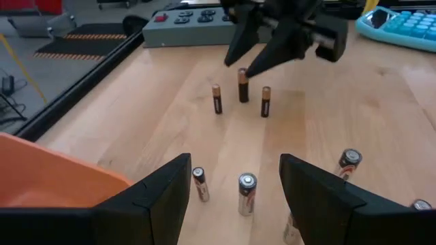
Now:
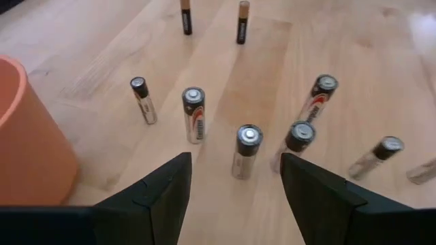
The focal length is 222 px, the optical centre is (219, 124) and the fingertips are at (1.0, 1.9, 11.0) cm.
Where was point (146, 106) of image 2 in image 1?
[204, 188]
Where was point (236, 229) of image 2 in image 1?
out of view
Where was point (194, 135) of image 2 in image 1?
[247, 210]
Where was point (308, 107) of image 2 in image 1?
[339, 175]
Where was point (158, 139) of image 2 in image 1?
[214, 214]
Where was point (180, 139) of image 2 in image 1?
[233, 212]
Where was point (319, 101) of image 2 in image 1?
[348, 170]
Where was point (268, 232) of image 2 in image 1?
out of view
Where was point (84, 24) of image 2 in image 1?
[131, 115]
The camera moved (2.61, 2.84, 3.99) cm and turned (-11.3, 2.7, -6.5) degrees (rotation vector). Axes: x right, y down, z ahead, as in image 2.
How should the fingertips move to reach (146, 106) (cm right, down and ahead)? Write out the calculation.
Match in image 1: (204, 188)
Lens distortion: small
With the camera's turn undone = (204, 188) rotated by (11.3, -2.7, 6.5) degrees = (190, 140)
Disparity in x = 190 - 146 = 44 px
Pixels from centre = 190 - 219 = -29 px
Depth = (focal length × move right - pixels from centre × move ahead) / disparity = (222 × 2.61 - (-29) × 3.99) / 44 = (579.42 - (-115.71)) / 44 = 695.13 / 44 = 15.8 cm
Right of the camera = (x - centre x) × depth / focal length = (146 - 219) × 15.8 / 222 = -5.2 cm
Down from the camera = (y - centre y) × depth / focal length = (106 - 124) × 15.8 / 222 = -1.3 cm
From the fingertips = (right, down, depth) - fingertips = (-5.2, -1.3, 15.8) - (1.0, 1.9, 11.0) = (-6.2, -3.2, 4.8) cm
Between the fingers? no
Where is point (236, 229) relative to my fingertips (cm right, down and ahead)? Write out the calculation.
Match in image 1: out of view, so can't triangulate
Depth by eye ≈ 13.7 cm
Right of the camera = (x - centre x) × depth / focal length = (236 - 219) × 13.7 / 222 = 1.0 cm
Down from the camera = (y - centre y) × depth / focal length = (229 - 124) × 13.7 / 222 = 6.5 cm
From the fingertips = (right, down, depth) - fingertips = (1.0, 6.5, 13.7) - (1.0, 1.9, 11.0) = (0.0, 4.6, 2.7) cm
Between the fingers? no
